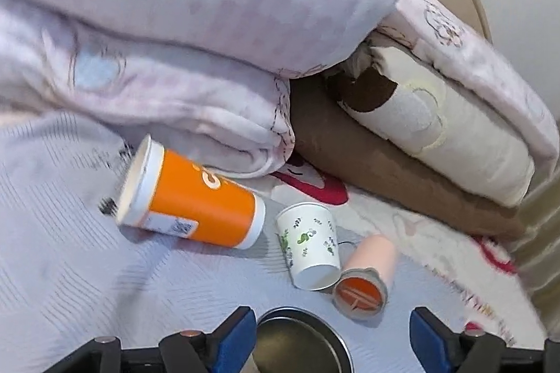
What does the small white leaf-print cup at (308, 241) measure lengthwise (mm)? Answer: 98 mm
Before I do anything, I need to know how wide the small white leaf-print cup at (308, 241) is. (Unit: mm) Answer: 61 mm
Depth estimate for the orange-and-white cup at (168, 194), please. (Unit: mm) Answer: 320 mm
